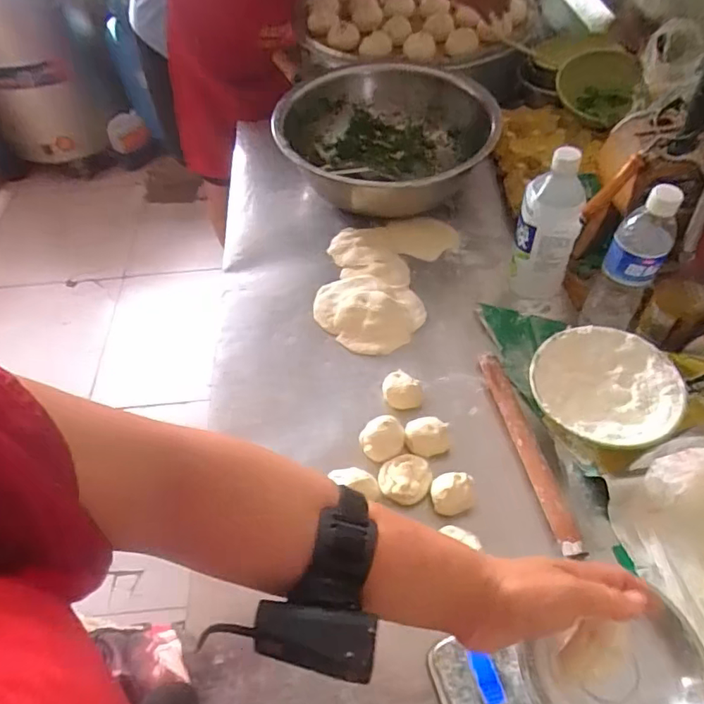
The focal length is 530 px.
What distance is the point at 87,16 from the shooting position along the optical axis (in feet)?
6.92

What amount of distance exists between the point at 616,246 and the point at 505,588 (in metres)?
0.48

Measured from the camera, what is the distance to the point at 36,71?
2.33 meters

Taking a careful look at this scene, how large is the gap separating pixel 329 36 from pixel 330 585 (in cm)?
113.9

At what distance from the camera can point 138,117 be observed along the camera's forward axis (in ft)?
7.95

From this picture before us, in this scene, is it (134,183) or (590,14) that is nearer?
(590,14)

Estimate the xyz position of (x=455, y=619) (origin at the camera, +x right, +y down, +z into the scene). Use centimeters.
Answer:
(6.5, 16.8, 32.6)

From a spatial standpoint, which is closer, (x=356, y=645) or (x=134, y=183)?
(x=356, y=645)

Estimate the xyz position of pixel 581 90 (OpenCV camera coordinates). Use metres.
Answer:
(0.443, -0.503, 1.030)

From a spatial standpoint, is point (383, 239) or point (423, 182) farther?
point (383, 239)

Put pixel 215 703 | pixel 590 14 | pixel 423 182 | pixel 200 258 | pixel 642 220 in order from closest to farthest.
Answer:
pixel 215 703, pixel 642 220, pixel 423 182, pixel 590 14, pixel 200 258

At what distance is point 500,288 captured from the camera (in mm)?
834

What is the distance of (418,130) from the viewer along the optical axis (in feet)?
3.53

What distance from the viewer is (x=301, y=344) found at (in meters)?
0.78

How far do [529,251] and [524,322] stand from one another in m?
0.10

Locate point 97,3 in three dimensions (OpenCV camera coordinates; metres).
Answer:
(-0.951, -1.304, 2.052)

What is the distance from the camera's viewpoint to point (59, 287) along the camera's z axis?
219.5cm

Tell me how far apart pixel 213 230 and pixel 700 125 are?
6.849 ft

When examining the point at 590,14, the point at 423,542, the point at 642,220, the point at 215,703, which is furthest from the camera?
the point at 590,14

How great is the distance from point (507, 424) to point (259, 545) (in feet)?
1.42

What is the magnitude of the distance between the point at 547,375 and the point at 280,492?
1.550 feet

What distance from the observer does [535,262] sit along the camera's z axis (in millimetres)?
751

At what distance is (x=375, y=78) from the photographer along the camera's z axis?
1034 mm
